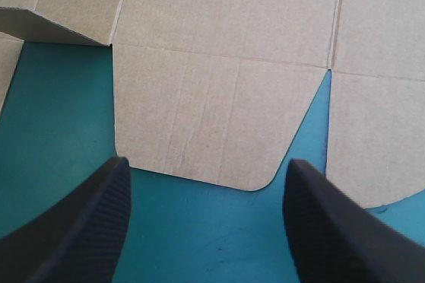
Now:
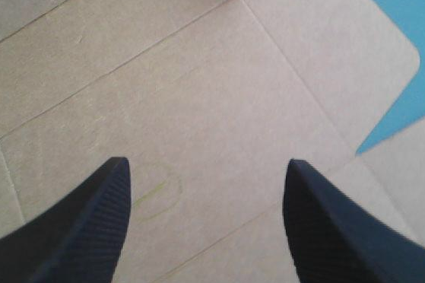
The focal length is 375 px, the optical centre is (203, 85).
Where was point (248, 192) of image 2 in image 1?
hidden
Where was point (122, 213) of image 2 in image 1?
on the gripper
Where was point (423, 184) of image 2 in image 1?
out of view
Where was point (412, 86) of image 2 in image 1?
out of view
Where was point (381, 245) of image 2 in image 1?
on the gripper
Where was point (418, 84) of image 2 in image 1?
out of view
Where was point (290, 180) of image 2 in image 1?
on the gripper
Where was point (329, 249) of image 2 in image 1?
on the gripper
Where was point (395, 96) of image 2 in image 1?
out of view
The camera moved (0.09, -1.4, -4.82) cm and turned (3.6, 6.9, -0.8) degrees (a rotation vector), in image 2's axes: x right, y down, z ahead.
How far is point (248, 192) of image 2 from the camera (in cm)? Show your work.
Same point in image 1: hidden, so can't triangulate
Depth ≈ 31.6 cm
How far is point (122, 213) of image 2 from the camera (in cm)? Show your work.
Same point in image 1: it moves with the camera, so can't triangulate
Depth ≈ 11.2 cm
